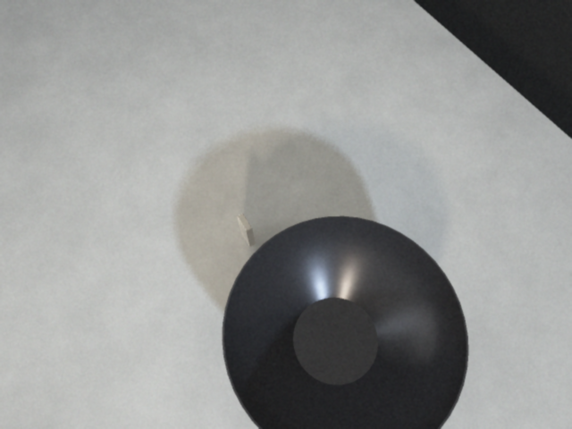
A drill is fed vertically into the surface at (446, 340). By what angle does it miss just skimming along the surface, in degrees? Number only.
33
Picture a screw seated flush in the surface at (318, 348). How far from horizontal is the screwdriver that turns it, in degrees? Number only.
90
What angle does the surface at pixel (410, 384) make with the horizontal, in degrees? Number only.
46
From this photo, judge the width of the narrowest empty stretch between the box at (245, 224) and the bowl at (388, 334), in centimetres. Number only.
3.4
